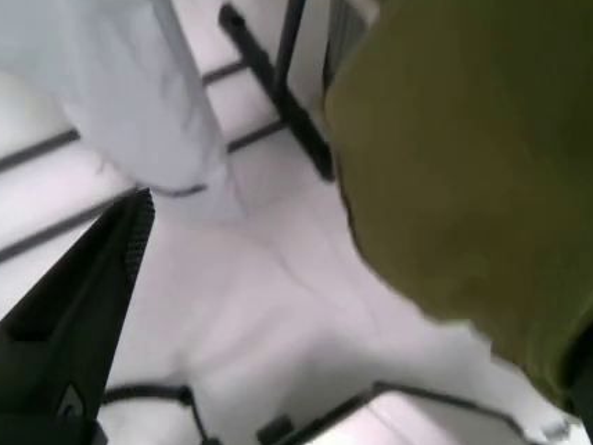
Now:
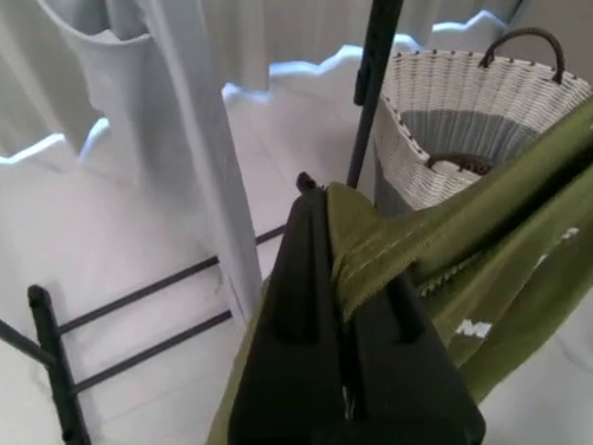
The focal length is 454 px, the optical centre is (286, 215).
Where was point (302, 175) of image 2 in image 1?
[227, 7]
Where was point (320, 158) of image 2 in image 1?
out of view
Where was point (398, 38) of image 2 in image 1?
out of view
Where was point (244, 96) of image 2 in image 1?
out of view
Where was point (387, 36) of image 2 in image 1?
out of view
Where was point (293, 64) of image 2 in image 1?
out of view
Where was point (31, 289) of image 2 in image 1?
out of view
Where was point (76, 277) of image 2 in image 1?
out of view
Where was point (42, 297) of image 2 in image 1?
out of view
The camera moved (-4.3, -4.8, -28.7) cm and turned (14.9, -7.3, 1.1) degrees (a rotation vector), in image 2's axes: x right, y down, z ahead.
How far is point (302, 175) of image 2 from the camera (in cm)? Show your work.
Same point in image 1: (227, 7)
Lens distortion: small
Without the rotation = (227, 7) rotated by (-14.9, 7.3, -1.1) degrees = (285, 139)
Parallax in y = 139 - 175 = -36 px
Pixels from centre = 139 - 215 = -76 px
Depth = (focal length × move down - pixels from centre × move ahead) / parallax = (454 × (-4.8) - (-76) × (-28.7)) / (-36) = (-2179.2 - 2181.2) / (-36) = -4360.4 / (-36) = 121.1 cm
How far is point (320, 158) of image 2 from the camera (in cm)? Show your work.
Same point in image 1: out of view, so can't triangulate
Depth ≈ 129.9 cm
